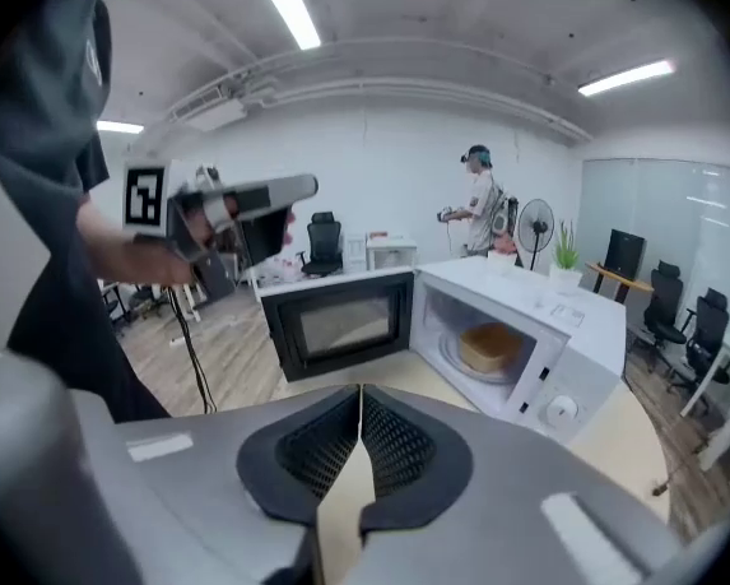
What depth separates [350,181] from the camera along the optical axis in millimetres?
2774

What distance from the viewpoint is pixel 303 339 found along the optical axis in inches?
17.13

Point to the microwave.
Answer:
(557, 317)

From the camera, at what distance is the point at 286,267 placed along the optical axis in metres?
2.81

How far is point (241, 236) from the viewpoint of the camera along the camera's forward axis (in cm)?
17.0

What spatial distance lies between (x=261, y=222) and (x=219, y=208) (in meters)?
0.05

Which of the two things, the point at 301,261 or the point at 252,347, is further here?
the point at 301,261

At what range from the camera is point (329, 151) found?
2596 mm

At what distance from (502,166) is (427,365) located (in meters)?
3.71

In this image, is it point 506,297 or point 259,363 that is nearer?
point 506,297

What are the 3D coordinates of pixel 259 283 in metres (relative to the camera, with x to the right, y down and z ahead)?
(-1.957, -0.171, 3.288)

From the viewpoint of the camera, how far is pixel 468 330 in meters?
0.48

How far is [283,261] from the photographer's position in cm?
297.3

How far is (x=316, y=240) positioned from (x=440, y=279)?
2842 millimetres

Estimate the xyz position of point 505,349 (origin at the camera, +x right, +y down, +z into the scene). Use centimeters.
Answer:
(37.1, 15.0, 43.0)

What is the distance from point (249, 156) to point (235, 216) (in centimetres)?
387.6

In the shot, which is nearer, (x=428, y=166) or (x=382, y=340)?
(x=382, y=340)

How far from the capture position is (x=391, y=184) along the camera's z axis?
9.044ft
